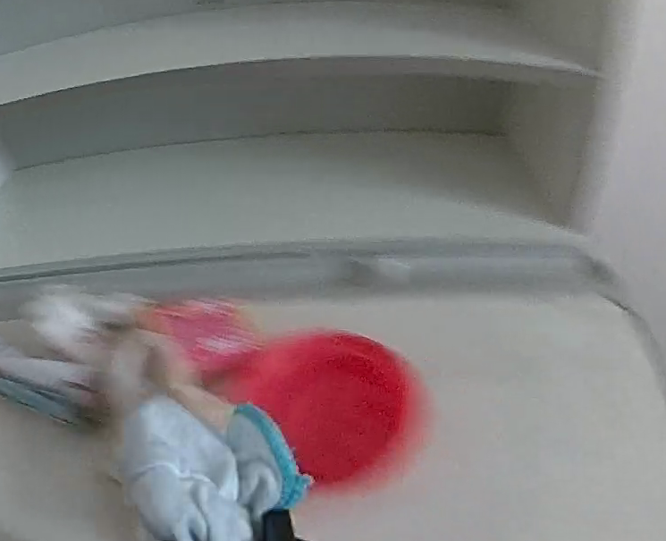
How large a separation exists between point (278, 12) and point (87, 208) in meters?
0.218

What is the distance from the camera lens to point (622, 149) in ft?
1.134

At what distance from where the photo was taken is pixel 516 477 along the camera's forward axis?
0.239 metres

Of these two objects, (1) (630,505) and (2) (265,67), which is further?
(2) (265,67)

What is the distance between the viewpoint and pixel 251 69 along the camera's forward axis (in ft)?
0.984

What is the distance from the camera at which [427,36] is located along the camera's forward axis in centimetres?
33.6

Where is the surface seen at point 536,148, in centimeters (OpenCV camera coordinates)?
(16.8, -10.4, 42.3)

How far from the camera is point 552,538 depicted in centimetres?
21.5

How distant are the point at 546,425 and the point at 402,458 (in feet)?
0.263

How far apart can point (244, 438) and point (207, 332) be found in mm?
175

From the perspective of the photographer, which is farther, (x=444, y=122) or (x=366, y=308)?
(x=444, y=122)

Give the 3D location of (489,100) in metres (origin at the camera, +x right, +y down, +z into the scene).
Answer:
(0.145, -0.157, 0.471)

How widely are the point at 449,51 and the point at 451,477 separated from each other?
0.241 m

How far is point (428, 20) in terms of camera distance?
0.368 meters

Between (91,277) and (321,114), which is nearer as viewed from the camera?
(91,277)

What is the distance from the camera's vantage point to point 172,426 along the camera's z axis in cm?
10.4

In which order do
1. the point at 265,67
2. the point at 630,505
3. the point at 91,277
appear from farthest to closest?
the point at 91,277 → the point at 265,67 → the point at 630,505

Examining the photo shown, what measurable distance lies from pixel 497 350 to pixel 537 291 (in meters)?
0.062

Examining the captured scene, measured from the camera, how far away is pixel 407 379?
25.7 centimetres

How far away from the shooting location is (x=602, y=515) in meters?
0.222

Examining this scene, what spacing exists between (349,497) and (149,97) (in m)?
0.377

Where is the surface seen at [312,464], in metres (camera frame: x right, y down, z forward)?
(-0.008, 0.089, 0.242)

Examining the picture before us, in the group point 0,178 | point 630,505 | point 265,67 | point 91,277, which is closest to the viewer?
point 630,505
